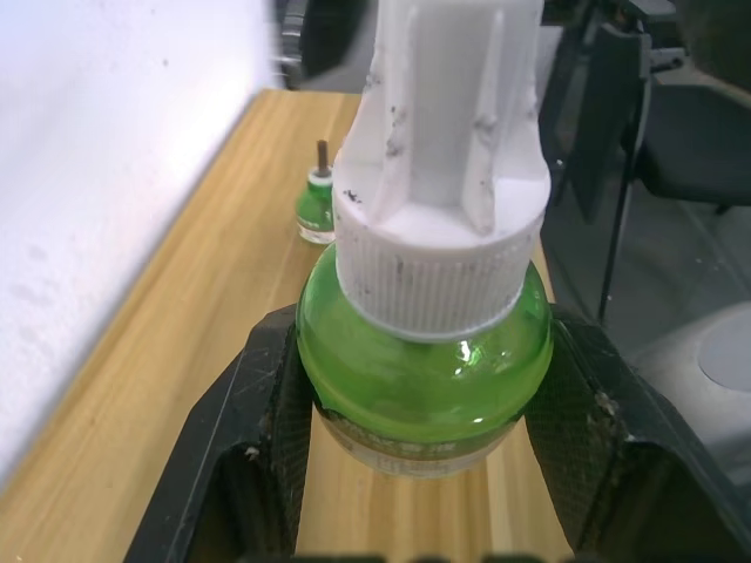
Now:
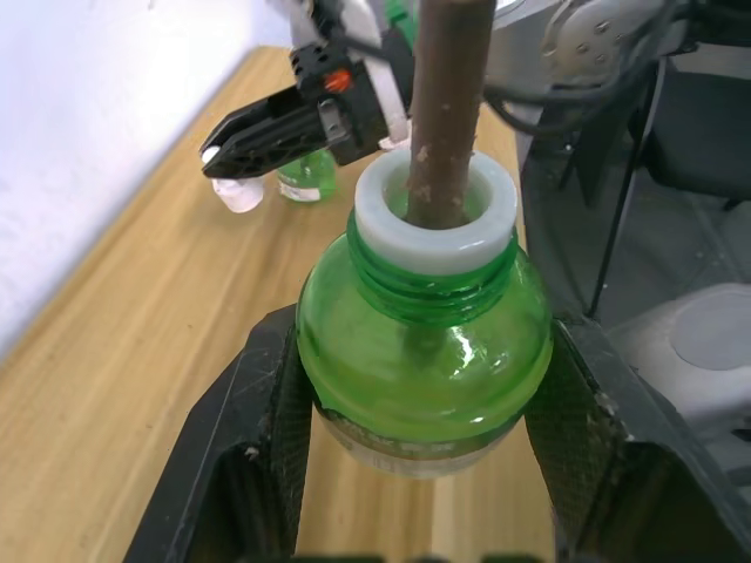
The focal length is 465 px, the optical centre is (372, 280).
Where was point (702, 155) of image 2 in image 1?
[695, 165]
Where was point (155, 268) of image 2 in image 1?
[186, 320]
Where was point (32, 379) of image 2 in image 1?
[75, 443]
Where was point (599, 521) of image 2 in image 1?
on the gripper
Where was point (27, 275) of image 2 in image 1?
[63, 336]
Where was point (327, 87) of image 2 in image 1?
moved
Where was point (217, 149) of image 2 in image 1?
moved
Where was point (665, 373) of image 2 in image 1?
[697, 395]
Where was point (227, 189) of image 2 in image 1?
moved
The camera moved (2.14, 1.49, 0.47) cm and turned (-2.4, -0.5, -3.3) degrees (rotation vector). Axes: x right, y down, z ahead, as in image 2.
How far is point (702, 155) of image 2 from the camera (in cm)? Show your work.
Match in image 1: (695, 165)
Lens distortion: small
Corrected for the turn = (695, 165) rotated by (2.4, 0.5, 3.3) degrees = (711, 163)
Parallax in x = 711 − 702 = 9 px, too small to triangulate
Depth ≈ 83.7 cm
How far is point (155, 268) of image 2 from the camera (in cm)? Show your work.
Match in image 1: (186, 320)
Lens distortion: small
Corrected for the turn = (186, 320) rotated by (2.4, 0.5, 3.3) degrees = (190, 290)
Parallax in x = 190 − 155 = 35 px
Pixels from centre = 190 − 372 = -182 px
Depth = (focal length × move right − pixels from centre × move ahead) / parallax = (465 × 2.14 − (-182) × 0.47) / 35 = (995.1 − (-85.54)) / 35 = 1080.64 / 35 = 30.9 cm
